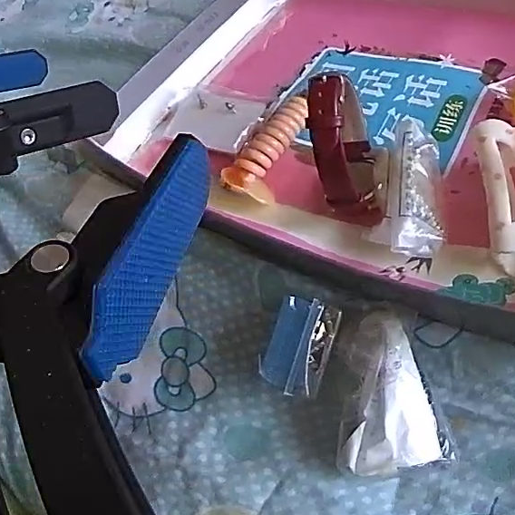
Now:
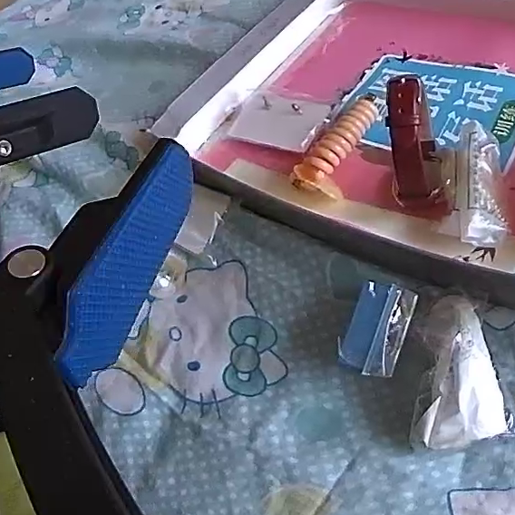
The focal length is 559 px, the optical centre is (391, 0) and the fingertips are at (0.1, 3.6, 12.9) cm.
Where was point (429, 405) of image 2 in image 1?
[354, 430]
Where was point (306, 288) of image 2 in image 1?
[234, 299]
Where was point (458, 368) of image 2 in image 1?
[384, 391]
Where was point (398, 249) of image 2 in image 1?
[324, 260]
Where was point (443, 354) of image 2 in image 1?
[369, 376]
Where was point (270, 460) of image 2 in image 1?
[198, 478]
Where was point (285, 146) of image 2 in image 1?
[217, 147]
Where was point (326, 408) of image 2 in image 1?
[255, 426]
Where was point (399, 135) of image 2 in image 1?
[320, 138]
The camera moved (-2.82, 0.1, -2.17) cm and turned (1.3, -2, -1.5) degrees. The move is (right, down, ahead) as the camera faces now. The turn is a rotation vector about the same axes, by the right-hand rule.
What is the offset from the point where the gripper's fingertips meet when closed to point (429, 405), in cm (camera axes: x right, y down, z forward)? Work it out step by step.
Same point in image 1: (354, 430)
Lens distortion: too large to triangulate
Depth by eye: about 18.4 cm
Right of the camera: about 1.6 cm
Down from the camera: about 16.6 cm
From the fingertips = (right, down, depth) - fingertips = (1.6, 16.6, 18.4) - (0.1, 3.6, 12.9) = (1.5, 13.0, 5.5) cm
Between the fingers? no
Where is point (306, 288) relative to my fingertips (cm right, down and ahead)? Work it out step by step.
Same point in image 1: (234, 299)
Lens distortion: too large to triangulate
Depth by eye: about 25.7 cm
Right of the camera: about -4.4 cm
Down from the camera: about 14.8 cm
From the fingertips = (right, down, depth) - fingertips = (-4.4, 14.8, 25.7) - (0.1, 3.6, 12.9) = (-4.5, 11.2, 12.8) cm
Between the fingers? no
